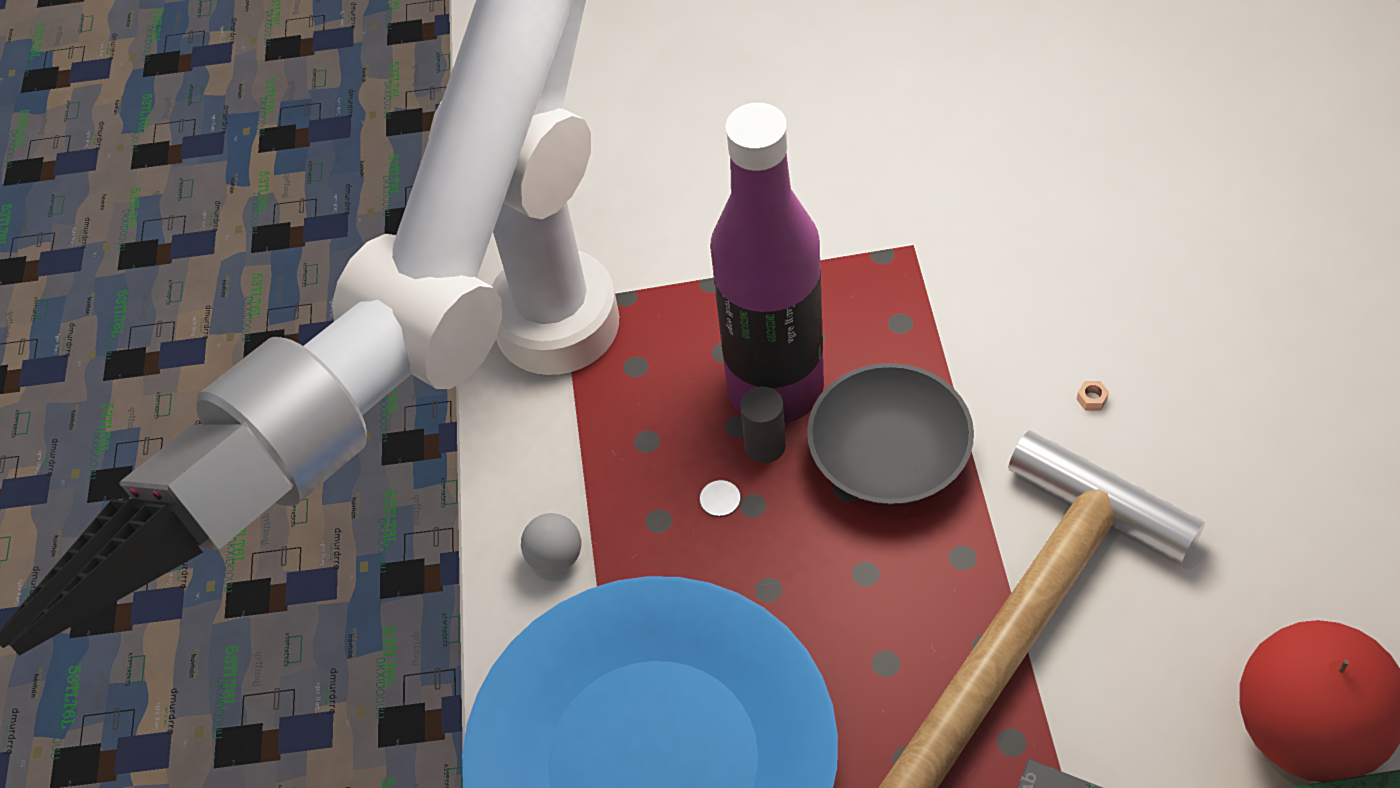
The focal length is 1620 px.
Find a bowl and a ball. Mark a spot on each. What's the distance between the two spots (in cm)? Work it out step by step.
Bowl: at (890, 433), depth ≈ 96.8 cm
Ball: at (551, 543), depth ≈ 91.5 cm
Difference in the image plane ≈ 20.7 cm
Depth difference = 96.8 - 91.5 = 5.3 cm
Straight-line distance = sqrt(difference in the image plane^2 + depth difference^2) = sqrt(20.7^2 + 5.3^2) = 21.4 cm
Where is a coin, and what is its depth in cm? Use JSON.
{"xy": [720, 498], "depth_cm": 95.5}
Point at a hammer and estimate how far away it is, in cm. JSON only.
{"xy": [1039, 593], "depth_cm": 87.9}
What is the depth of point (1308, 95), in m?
1.097
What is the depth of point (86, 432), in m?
2.103
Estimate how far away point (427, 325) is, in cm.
82.6
